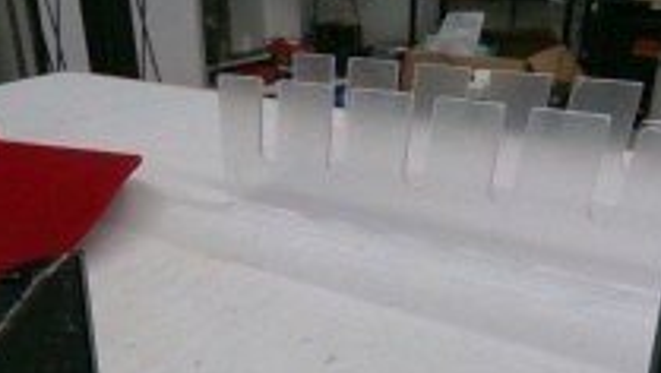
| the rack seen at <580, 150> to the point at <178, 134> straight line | 302 mm |
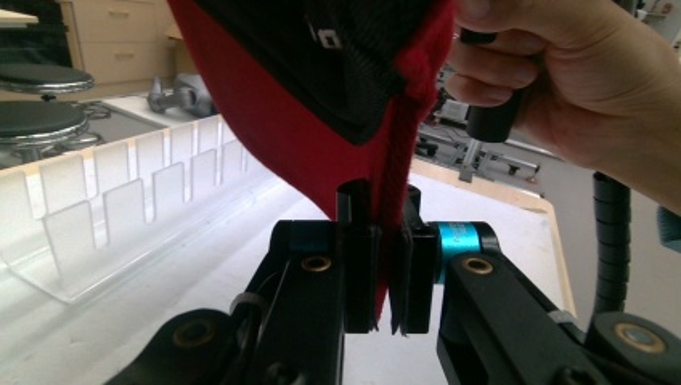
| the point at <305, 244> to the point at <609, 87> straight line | 151 mm |
